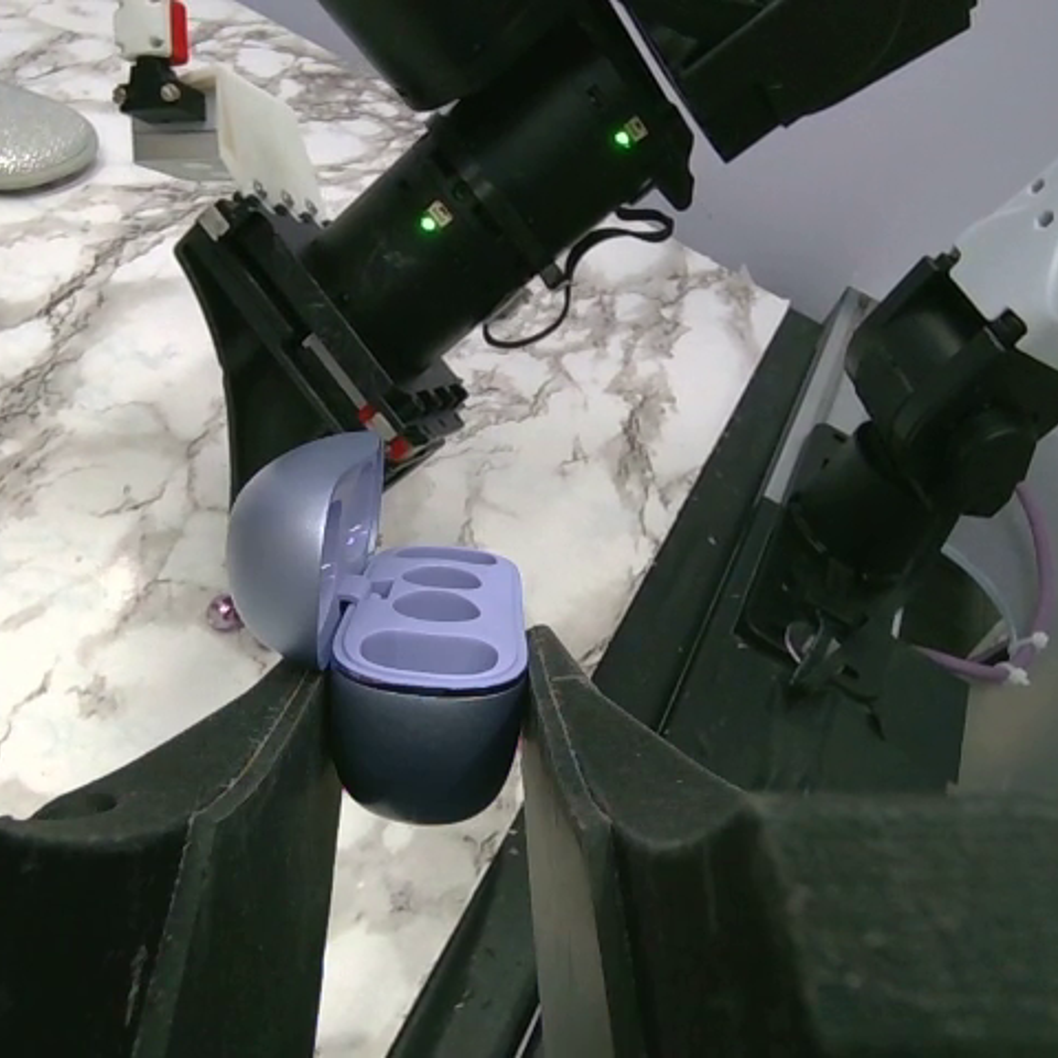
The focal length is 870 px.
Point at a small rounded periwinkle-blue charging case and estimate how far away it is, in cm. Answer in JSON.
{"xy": [413, 629], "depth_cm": 12.0}
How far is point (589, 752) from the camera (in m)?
0.089
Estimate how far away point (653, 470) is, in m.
0.459
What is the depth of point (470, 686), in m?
0.108
